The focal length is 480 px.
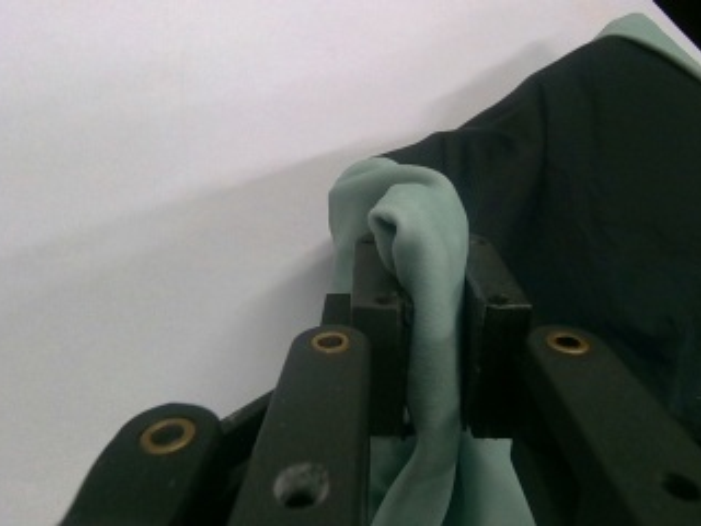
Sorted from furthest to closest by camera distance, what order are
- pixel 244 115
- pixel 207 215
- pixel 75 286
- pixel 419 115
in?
pixel 419 115 > pixel 244 115 > pixel 207 215 > pixel 75 286

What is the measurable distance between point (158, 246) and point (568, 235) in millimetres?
160

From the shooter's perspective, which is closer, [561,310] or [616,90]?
[561,310]

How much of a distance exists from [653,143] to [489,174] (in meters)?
0.095

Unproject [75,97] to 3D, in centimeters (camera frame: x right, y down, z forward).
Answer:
(-8.9, -5.3, 15.6)

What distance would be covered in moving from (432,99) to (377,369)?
0.183 meters

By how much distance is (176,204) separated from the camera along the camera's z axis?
0.504 ft

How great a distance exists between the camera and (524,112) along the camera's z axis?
0.212m

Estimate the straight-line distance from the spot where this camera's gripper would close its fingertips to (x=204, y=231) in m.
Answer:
0.075

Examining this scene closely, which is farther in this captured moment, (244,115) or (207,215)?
(244,115)

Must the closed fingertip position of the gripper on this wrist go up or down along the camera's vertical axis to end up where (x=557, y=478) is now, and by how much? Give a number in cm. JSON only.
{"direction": "down", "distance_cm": 2.9}

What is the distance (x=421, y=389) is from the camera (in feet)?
0.286

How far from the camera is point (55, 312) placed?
12.7cm

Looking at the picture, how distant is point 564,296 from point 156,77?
176 millimetres

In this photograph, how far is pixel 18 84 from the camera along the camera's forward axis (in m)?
0.151

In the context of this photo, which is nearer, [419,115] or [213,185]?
[213,185]

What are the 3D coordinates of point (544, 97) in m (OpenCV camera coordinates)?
(0.091, -0.077, 0.218)

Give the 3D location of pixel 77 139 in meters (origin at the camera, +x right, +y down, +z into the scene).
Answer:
(-0.084, -0.039, 0.151)

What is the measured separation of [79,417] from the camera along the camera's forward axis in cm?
11.8

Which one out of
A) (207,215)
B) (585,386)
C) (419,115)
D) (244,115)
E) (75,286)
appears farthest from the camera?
(419,115)

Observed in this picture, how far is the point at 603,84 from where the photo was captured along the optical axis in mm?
226

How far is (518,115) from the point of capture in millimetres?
211

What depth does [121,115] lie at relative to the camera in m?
0.160

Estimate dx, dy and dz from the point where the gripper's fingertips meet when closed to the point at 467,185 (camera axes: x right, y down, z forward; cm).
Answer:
(3.2, -3.3, 7.8)

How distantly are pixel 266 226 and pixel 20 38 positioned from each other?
0.100 m

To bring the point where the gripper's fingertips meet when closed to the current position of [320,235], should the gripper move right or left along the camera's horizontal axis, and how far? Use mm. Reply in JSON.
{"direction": "left", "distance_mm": 25}

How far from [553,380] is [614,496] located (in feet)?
0.065
